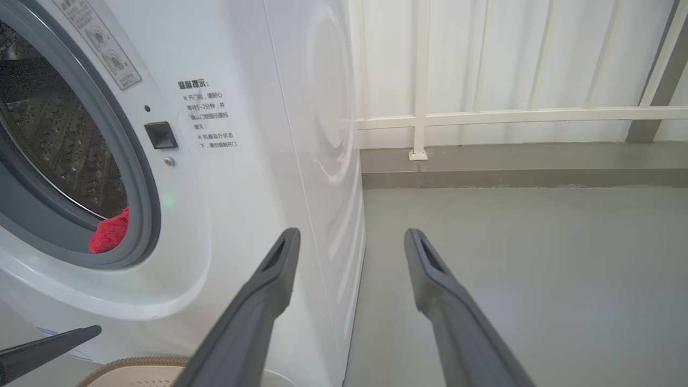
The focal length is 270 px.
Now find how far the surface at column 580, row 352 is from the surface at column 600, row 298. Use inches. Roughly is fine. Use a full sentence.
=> The vector from the surface at column 600, row 298 to the surface at column 580, row 352 has a length of 7 inches.
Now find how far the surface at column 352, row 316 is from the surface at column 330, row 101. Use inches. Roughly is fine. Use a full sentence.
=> The vector from the surface at column 330, row 101 to the surface at column 352, row 316 has a length of 17 inches.
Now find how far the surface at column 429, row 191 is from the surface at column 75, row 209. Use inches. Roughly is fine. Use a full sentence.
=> The vector from the surface at column 75, row 209 to the surface at column 429, row 191 has a length of 40 inches.
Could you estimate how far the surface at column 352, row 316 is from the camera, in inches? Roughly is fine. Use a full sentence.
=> The depth of the surface at column 352, row 316 is 22 inches.
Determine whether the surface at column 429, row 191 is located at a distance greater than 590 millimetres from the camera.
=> yes
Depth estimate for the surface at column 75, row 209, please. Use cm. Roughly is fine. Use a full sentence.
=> In this image, the depth of the surface at column 75, row 209 is roughly 41 centimetres.
